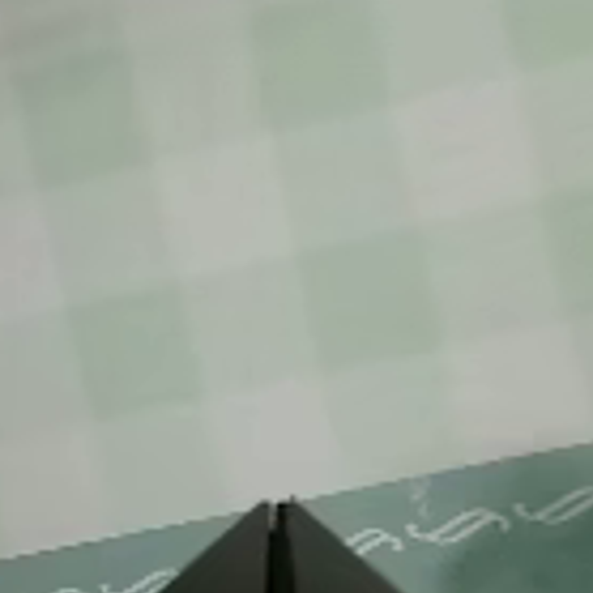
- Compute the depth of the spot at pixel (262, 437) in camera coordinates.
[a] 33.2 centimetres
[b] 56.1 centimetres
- a
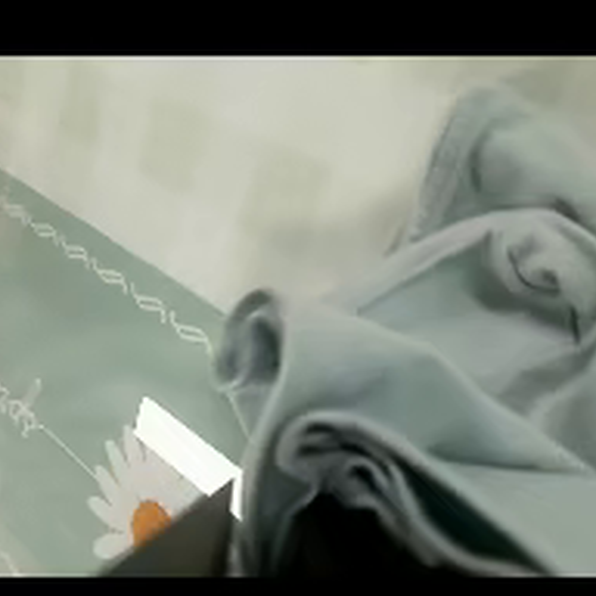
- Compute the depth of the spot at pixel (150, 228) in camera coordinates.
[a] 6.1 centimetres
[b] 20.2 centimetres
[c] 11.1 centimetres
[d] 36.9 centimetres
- d
